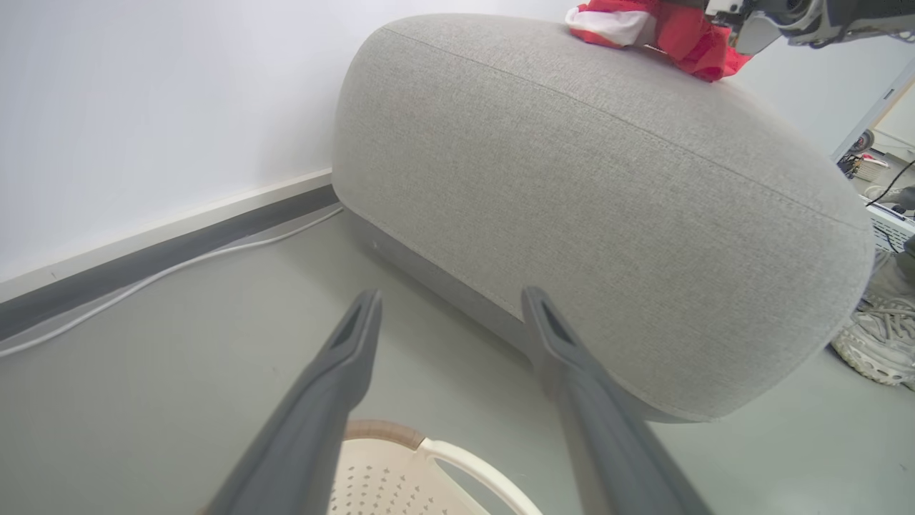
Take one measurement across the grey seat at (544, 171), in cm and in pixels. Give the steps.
Actual span ≈ 52.7 cm
Opposite edges: (349, 66), (836, 330)
Span in the image = sqrt((836 - 349)^2 + (330 - 66)^2) = 554 px
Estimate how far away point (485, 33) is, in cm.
35.1
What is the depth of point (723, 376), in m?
0.296
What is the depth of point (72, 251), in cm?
36.5
